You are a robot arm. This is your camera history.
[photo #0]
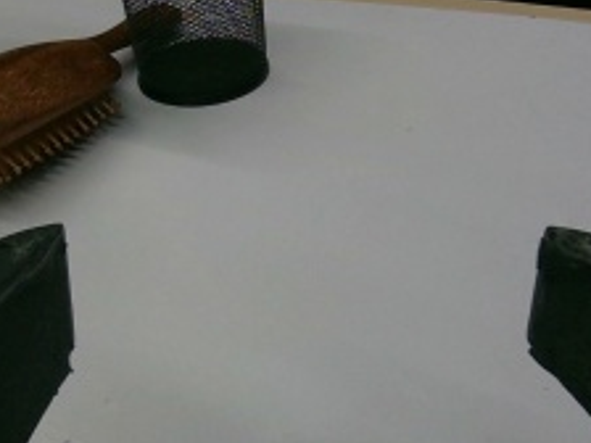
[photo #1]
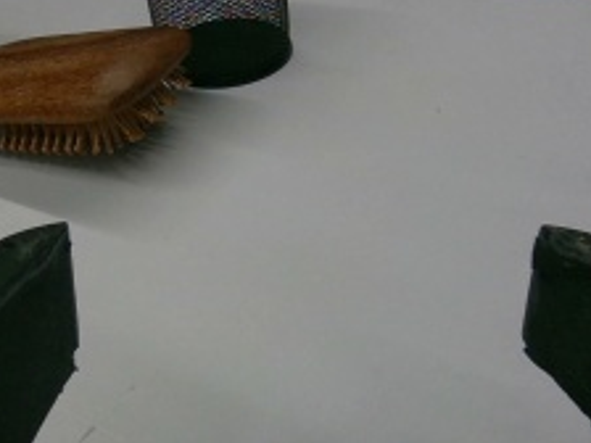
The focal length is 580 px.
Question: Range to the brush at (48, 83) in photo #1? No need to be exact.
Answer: It's 25 cm away.

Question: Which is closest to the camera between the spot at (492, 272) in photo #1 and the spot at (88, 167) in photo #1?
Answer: Looks like the spot at (492, 272) in photo #1.

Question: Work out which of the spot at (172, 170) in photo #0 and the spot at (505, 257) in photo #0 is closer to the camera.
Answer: It's the spot at (505, 257) in photo #0.

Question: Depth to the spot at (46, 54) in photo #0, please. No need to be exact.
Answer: That's 29 cm.

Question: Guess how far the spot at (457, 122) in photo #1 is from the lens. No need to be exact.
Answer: The depth is 29 cm.

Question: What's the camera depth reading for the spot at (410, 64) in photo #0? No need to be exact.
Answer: I'd say 36 cm.

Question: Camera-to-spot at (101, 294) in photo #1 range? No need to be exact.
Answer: 21 cm or so.

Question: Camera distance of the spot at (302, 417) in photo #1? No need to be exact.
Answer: Around 17 cm.

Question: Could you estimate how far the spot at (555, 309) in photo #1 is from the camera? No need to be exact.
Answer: It's roughly 9 cm from the lens.

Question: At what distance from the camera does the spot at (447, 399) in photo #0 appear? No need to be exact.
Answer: Its depth is about 19 cm.

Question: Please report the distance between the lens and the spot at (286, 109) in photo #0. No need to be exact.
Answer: About 32 cm from the camera.

